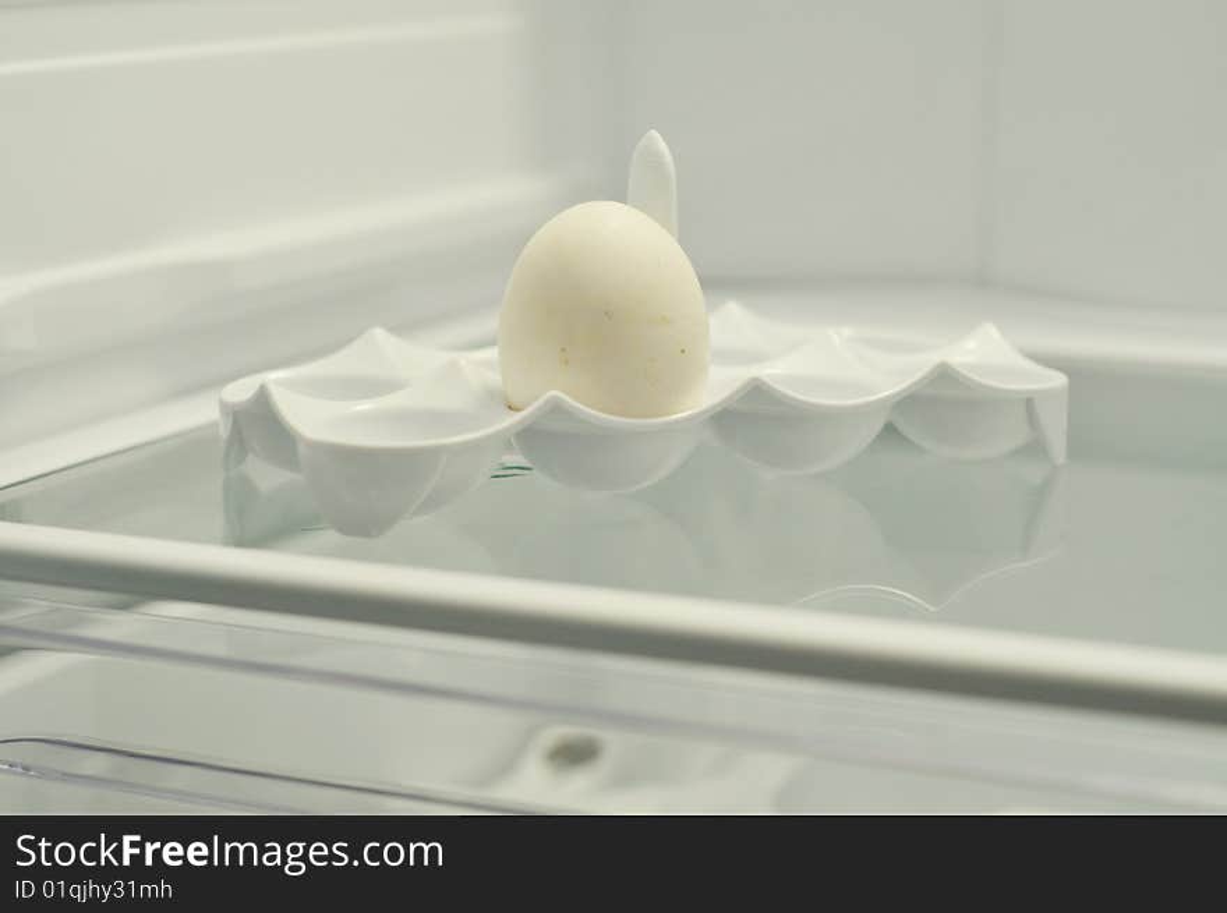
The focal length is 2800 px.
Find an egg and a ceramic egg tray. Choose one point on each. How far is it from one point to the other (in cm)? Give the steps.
Egg: pixel (604, 315), depth: about 57.5 cm
Ceramic egg tray: pixel (752, 407), depth: about 60.1 cm
Difference across the image: about 3.7 cm
Depth difference = 60.1 - 57.5 = 2.6 cm
Distance = sqrt(difference across the image^2 + depth difference^2) = sqrt(3.7^2 + 2.6^2) = 4.5 cm
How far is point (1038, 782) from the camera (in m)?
0.465
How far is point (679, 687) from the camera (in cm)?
48.2
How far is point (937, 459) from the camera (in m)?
0.618
